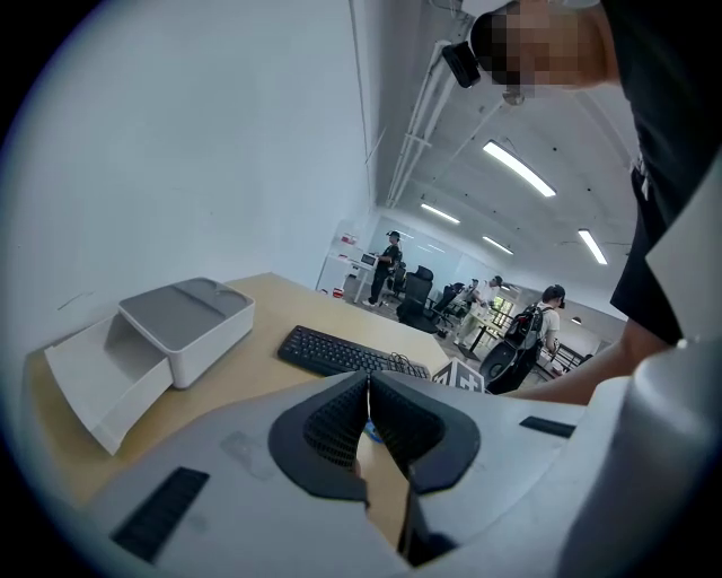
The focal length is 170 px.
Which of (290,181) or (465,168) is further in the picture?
(465,168)

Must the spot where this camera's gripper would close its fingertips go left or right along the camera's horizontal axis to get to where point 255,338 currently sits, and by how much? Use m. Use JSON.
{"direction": "left", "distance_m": 0.282}

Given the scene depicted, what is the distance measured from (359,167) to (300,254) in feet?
4.080

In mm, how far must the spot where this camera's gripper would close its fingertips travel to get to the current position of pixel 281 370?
311

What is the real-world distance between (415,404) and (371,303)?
3539 mm

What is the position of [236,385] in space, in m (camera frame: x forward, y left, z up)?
(0.243, 0.233, -0.178)

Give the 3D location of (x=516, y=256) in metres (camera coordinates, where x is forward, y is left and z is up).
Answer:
(4.060, -4.537, 0.937)

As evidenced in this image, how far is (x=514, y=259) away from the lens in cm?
408.5

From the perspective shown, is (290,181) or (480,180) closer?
(290,181)

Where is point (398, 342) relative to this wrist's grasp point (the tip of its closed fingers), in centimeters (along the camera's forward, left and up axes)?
(55.7, -13.3, -16.8)

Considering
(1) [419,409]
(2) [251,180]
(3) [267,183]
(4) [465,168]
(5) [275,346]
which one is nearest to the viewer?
(1) [419,409]

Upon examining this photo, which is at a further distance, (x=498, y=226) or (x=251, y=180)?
(x=498, y=226)

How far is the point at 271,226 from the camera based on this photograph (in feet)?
2.400

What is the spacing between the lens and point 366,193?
2.616m

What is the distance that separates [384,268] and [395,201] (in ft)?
6.523

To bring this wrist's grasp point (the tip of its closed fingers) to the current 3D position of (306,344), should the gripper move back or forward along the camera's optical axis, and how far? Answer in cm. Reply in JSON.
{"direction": "forward", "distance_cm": 30.7}

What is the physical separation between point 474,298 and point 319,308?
3361mm

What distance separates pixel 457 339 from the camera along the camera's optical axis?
3172 millimetres

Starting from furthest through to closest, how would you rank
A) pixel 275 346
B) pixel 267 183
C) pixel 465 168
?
pixel 465 168
pixel 267 183
pixel 275 346

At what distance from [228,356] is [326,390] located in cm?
35.1

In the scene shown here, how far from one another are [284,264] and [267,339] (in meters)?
0.743

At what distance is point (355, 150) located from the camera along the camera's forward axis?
4.344 feet

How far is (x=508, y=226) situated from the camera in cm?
390.3

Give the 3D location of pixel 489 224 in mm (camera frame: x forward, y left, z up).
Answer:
(4052, -3551, 1825)

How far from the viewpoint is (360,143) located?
133.2cm

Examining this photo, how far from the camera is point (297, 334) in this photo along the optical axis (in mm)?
438

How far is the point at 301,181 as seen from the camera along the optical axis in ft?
2.636
